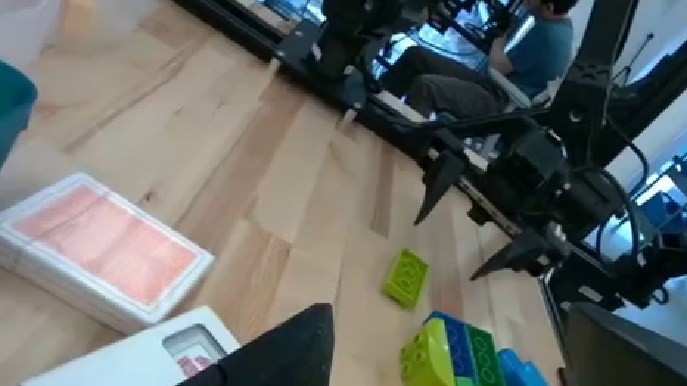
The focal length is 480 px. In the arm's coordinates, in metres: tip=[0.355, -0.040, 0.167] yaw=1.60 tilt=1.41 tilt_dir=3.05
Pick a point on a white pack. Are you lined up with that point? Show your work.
White pack: pixel (133, 363)
Where the gripper would land if it went straight down: below the image
Offset right in the image: about -0.064 m
Offset up in the image: about 0.073 m
Image right, in the arm's axes = (cos(yaw), sin(yaw)) = (cos(1.60), sin(1.60)) = (-0.029, 1.000)
Image up, in the arm's axes = (-sin(yaw), cos(yaw)) = (-1.000, -0.029)
Move = offset right * image right + offset up * image up = -0.064 * (-0.029, 1.000) + 0.073 * (-1.000, -0.029) = (-0.071, -0.066) m
Target = tip + move = (0.355, -0.040) + (-0.071, -0.066) = (0.284, -0.106) m
Length of the move = sqrt((-0.071)^2 + (-0.066)^2) = 0.097 m
Lined up (within 0.02 m)? 0.097 >= 0.02, so no
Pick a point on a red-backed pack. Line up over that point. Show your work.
Red-backed pack: pixel (95, 252)
Where the gripper would land if it went straight down: below the image
Offset right in the image: about -0.110 m
Offset up in the image: about 0.123 m
Image right, in the arm's axes = (cos(yaw), sin(yaw)) = (cos(1.60), sin(1.60)) = (-0.029, 1.000)
Image up, in the arm's axes = (-sin(yaw), cos(yaw)) = (-1.000, -0.029)
Move = offset right * image right + offset up * image up = -0.110 * (-0.029, 1.000) + 0.123 * (-1.000, -0.029) = (-0.120, -0.114) m
Target = tip + move = (0.355, -0.040) + (-0.120, -0.114) = (0.235, -0.154) m
Length of the move = sqrt((-0.120)^2 + (-0.114)^2) = 0.166 m
Lined up before the move (within 0.02 m)? 0.166 >= 0.02, so no
